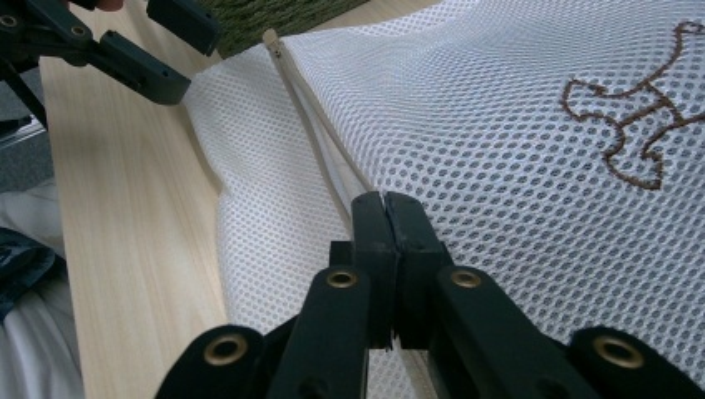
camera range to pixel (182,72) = 0.301 m
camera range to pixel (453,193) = 0.144 m
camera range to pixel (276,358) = 0.064 m
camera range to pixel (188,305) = 0.207 m
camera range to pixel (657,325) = 0.133 m
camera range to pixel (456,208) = 0.142 m
